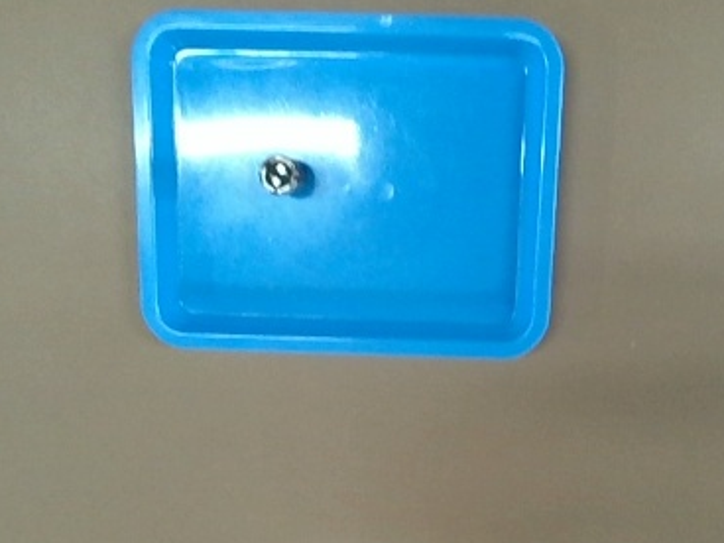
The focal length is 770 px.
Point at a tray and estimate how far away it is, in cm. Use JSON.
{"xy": [534, 189], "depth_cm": 61.3}
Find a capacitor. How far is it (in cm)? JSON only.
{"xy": [280, 174], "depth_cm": 58.1}
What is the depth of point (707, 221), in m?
0.632
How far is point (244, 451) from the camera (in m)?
0.671
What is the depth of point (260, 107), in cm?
61.5
